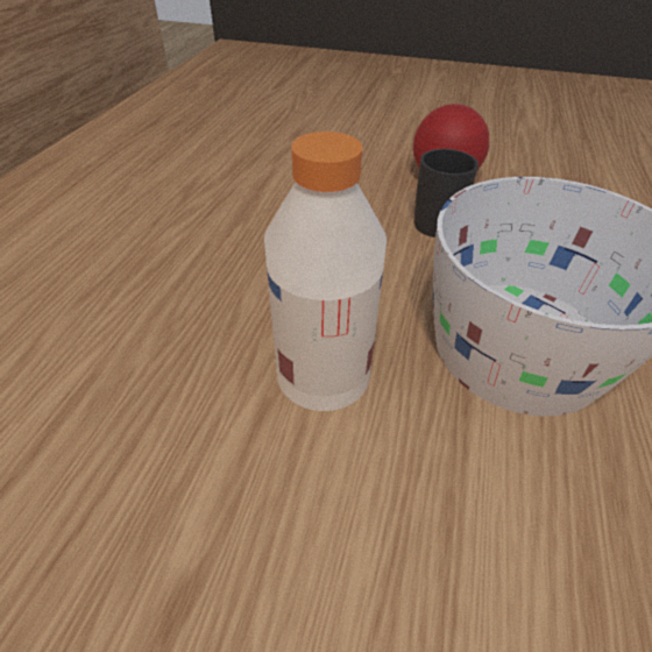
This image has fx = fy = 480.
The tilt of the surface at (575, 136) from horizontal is 0°.
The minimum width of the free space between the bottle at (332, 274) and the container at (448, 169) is 14.7 cm.
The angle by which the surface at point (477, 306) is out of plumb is 5°.
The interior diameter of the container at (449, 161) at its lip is 4.2 cm.
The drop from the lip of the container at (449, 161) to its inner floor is 5.8 cm.
